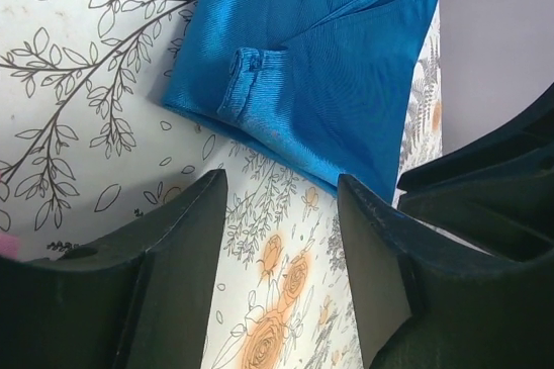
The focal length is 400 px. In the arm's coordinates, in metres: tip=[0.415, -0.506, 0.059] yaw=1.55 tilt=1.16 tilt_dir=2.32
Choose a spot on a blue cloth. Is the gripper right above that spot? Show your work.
Blue cloth: at (306, 32)
Going straight down, the gripper lands at: (219, 169)
Gap right in the image ~ 0.054 m
Gap up in the image ~ 0.058 m
Image right, in the arm's axes = (cos(yaw), sin(yaw)) = (cos(1.55), sin(1.55)) = (0.021, 1.000)
Image up, in the arm's axes = (-sin(yaw), cos(yaw)) = (-1.000, 0.021)
Move = gap right * image right + gap up * image up = 0.054 * (0.021, 1.000) + 0.058 * (-1.000, 0.021) = (-0.057, 0.055) m
New position = tip + move = (0.415, -0.506) + (-0.057, 0.055) = (0.358, -0.451) m
Distance to move = sqrt((-0.057)**2 + 0.055**2) = 0.079 m
Lined up (within 0.02 m)? 0.079 >= 0.02, so no
